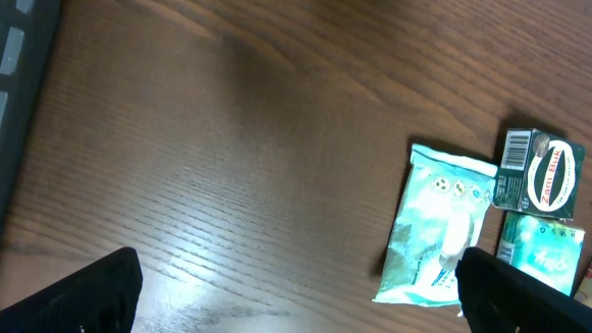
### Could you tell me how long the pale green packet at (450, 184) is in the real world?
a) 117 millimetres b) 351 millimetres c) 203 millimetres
a

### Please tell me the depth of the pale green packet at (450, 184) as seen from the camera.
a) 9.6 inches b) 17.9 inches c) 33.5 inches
a

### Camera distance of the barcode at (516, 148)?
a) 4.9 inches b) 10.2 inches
b

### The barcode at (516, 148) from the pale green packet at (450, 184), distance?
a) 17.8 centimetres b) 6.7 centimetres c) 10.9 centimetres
b

